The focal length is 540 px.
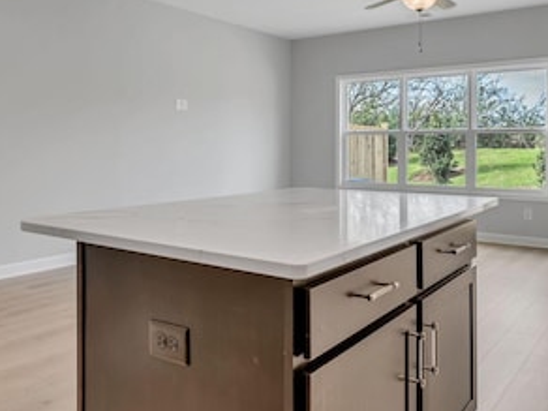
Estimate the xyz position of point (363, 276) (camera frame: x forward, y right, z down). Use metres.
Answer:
(1.26, 0.20, 0.16)

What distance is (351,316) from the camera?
4.03 feet

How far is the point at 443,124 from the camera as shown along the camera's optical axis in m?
6.37

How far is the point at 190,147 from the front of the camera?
19.5ft

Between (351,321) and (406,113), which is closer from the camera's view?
(351,321)

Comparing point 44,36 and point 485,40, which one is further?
point 485,40

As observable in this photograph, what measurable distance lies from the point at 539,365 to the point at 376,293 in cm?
197

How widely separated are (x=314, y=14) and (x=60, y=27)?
9.13 feet

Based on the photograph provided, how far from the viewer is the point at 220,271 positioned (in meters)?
1.13

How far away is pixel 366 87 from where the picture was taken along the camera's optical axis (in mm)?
6940

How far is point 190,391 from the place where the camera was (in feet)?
3.98

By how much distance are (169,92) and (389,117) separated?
2.86m

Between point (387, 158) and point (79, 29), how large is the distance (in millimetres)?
4039

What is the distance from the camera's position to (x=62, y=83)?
4.57 meters

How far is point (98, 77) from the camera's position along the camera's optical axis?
4861 millimetres

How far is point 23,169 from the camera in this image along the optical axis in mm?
4374

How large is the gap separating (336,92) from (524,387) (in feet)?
16.6

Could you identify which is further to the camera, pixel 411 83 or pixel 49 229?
pixel 411 83

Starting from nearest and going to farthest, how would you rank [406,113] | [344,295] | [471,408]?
[344,295] < [471,408] < [406,113]

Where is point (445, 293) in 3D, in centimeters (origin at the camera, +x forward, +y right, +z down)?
(175, 54, 27)

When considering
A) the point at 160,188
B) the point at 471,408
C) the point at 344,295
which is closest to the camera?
the point at 344,295

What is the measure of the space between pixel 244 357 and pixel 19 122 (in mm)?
3894

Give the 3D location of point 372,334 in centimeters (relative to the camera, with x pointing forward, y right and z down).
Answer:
(133, 23, 30)
